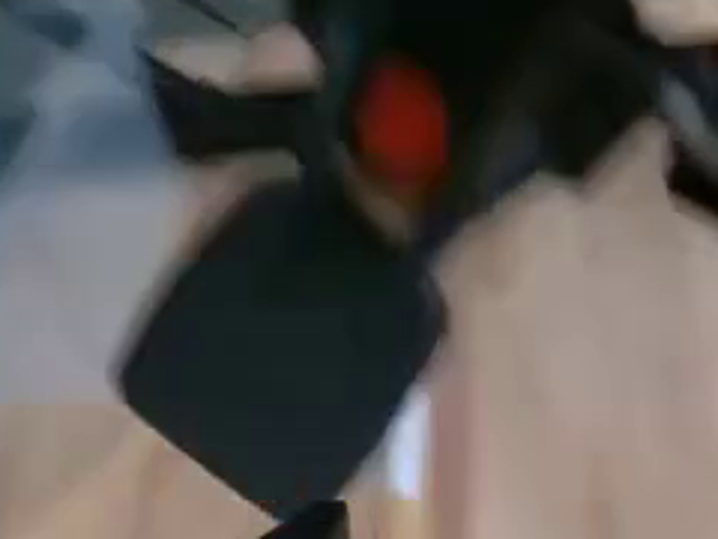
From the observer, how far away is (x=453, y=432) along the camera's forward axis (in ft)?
1.758

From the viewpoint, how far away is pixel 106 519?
55.0cm

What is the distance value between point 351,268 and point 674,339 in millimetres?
398

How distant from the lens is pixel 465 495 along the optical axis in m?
0.503

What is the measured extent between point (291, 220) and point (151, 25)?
0.832m

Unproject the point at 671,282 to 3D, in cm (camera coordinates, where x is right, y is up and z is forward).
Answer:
(19.4, -0.8, 58.2)

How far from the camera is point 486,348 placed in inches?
22.74

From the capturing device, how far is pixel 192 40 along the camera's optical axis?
37.33 inches

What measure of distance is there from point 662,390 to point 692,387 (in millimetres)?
17

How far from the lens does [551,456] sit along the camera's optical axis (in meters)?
0.507

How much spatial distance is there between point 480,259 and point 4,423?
313mm

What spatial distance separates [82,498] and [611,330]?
1.048ft

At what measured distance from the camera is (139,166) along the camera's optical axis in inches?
27.69

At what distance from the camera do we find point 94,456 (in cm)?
58.6

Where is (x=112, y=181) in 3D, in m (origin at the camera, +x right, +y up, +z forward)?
(-0.154, 0.054, 0.657)

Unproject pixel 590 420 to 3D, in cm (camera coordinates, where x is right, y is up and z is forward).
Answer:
(12.8, -8.3, 51.8)

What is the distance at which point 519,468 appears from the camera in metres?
0.507
